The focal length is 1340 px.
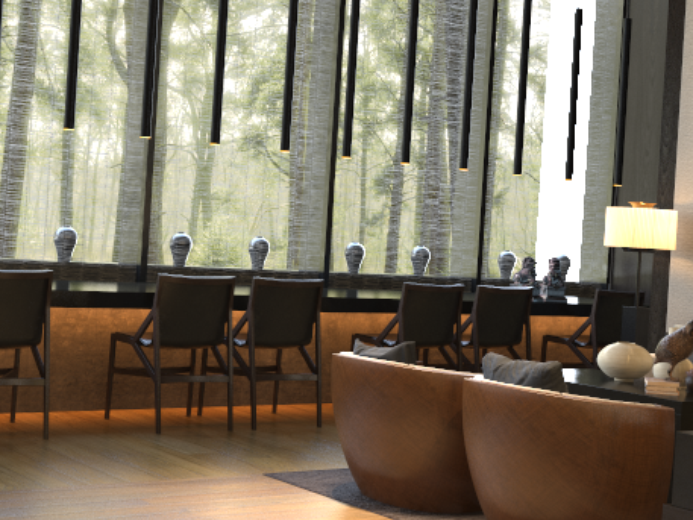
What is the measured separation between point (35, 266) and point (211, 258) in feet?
4.26

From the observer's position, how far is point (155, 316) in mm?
7018

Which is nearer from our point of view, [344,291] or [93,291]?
[93,291]

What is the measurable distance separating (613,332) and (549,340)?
44 cm

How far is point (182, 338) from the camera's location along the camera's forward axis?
23.5ft

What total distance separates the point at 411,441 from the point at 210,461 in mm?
1341

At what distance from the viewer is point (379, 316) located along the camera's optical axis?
347 inches

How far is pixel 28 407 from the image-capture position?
24.5 ft

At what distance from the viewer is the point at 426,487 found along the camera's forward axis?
5.32m

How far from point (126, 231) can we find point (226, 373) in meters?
2.19

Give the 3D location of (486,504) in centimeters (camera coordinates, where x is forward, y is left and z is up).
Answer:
(488, -51, -89)

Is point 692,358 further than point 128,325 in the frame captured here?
No

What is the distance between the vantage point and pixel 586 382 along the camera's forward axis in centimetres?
571

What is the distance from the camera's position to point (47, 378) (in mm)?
6640

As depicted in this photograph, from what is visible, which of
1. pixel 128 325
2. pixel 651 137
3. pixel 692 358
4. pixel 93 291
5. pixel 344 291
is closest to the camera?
pixel 692 358

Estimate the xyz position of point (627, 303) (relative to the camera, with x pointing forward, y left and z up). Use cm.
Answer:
(901, -189, -30)

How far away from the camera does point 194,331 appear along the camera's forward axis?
7.19 m

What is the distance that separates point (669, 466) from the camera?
4724 mm

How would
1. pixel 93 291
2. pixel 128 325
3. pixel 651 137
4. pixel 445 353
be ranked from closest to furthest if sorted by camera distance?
1. pixel 93 291
2. pixel 128 325
3. pixel 445 353
4. pixel 651 137

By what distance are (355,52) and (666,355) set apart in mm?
3805

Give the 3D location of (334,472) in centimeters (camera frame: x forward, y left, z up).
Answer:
(614, 5, -97)

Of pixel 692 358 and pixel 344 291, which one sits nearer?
pixel 692 358

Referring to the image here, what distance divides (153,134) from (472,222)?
9.73 feet
